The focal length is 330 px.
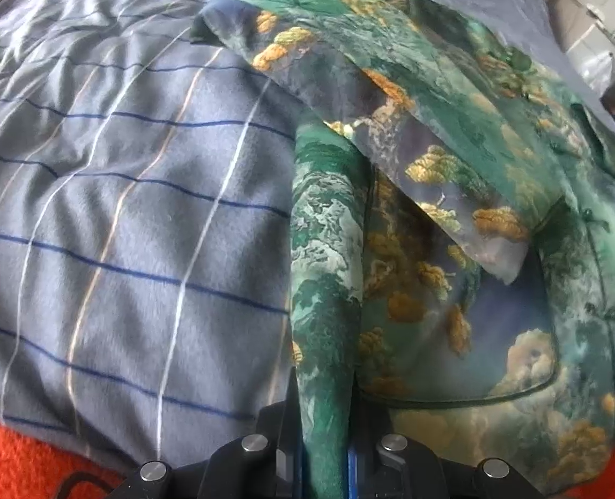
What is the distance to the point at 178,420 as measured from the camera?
0.112 meters

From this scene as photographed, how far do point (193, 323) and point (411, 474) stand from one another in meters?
0.099

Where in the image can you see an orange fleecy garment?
[12,485]

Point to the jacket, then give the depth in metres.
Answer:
(483, 181), 0.121 metres

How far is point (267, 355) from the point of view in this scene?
127 millimetres

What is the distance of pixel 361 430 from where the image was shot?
73 millimetres

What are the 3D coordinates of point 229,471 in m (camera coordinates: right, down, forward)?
(-0.017, 0.047, 0.057)

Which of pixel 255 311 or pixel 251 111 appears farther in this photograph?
pixel 251 111

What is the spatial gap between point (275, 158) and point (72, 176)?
12.4cm

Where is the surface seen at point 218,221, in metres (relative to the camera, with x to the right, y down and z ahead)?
(-0.041, -0.013, 0.147)

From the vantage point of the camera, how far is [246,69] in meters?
0.205

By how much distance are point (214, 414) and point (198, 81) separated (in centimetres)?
21.2

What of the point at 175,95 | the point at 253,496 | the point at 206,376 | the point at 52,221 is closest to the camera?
the point at 253,496

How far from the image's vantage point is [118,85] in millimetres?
202

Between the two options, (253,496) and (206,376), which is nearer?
(253,496)

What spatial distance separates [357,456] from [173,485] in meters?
0.044

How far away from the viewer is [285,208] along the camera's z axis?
0.502ft

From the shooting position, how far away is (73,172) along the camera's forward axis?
160 millimetres

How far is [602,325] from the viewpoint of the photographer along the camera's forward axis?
0.120 metres
